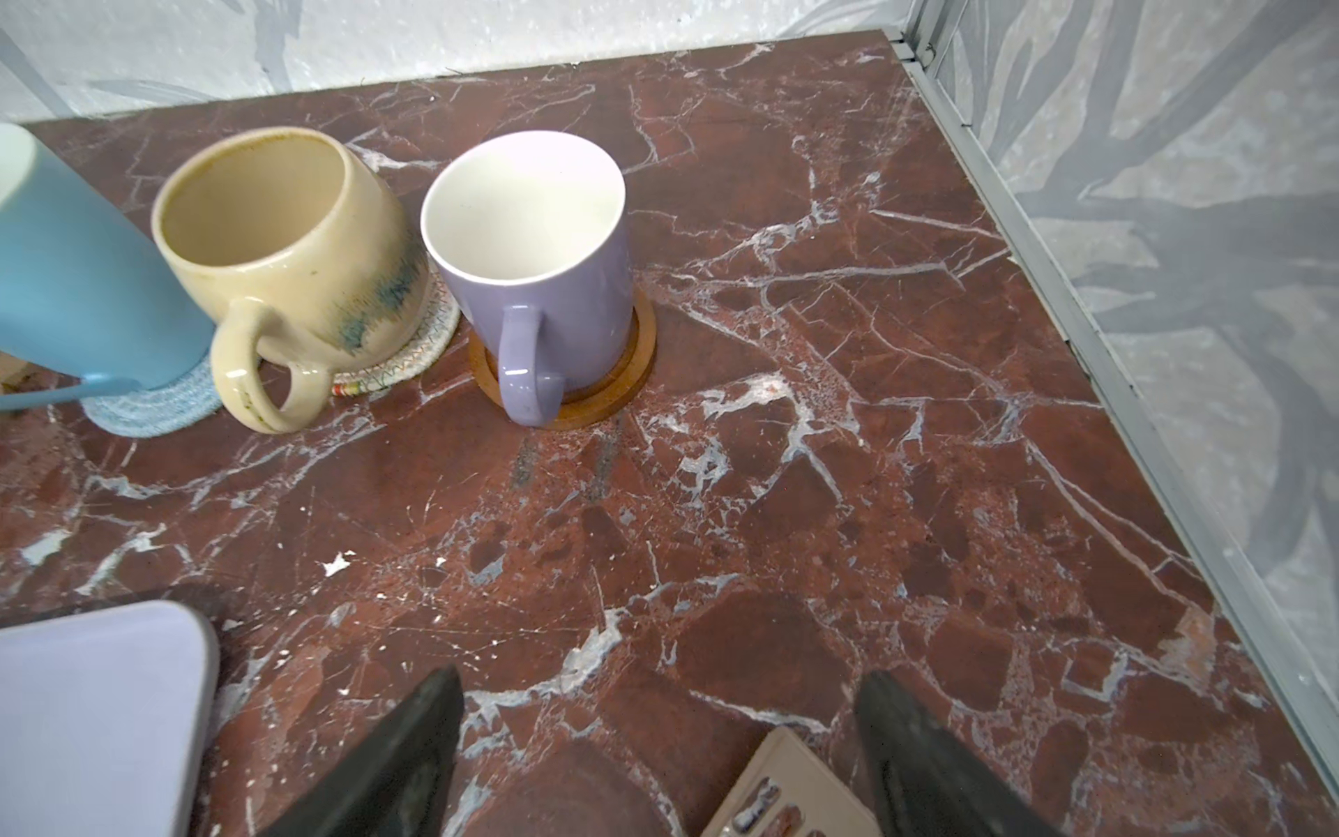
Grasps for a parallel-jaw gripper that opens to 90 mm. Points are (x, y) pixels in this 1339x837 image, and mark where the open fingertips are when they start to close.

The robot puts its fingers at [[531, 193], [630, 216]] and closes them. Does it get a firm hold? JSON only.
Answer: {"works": false, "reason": "finger_hits_object"}

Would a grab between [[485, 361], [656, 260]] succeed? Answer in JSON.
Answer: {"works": true}

